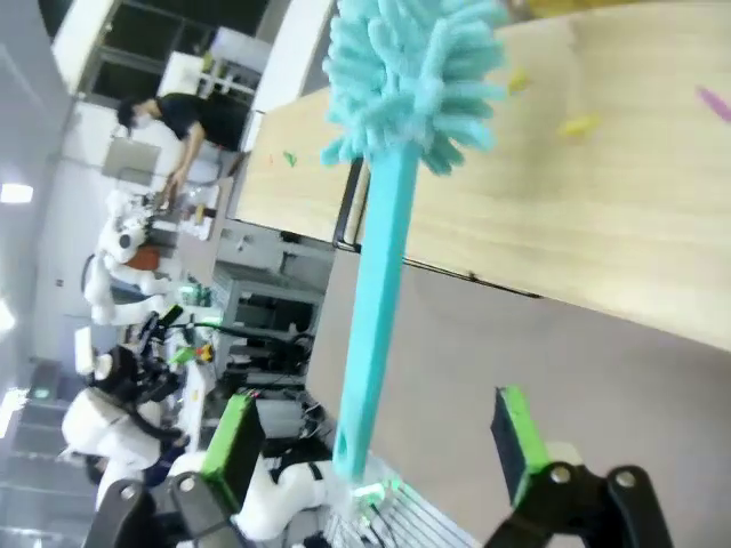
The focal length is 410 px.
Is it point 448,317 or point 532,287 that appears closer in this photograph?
point 532,287

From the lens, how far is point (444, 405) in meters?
0.70

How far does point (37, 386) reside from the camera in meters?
4.15

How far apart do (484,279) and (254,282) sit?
213.9 cm

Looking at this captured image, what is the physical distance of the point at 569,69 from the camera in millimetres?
224

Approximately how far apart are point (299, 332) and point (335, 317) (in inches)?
57.83

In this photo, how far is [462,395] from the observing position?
26.62 inches

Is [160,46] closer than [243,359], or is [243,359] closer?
[243,359]

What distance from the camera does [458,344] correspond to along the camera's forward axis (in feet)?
2.30

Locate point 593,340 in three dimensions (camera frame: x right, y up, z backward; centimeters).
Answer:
(31.2, -8.0, -50.3)

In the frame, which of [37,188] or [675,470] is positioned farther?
[37,188]

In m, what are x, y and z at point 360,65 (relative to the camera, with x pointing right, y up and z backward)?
(-0.002, 0.094, -0.162)

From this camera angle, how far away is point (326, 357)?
1.03 metres

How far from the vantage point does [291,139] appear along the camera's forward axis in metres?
0.56

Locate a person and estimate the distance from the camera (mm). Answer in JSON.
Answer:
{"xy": [171, 120], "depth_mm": 2009}

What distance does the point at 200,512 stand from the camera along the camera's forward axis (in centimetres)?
7.9

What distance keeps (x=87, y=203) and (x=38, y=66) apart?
2519 mm

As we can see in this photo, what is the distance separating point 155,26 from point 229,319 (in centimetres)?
467.9
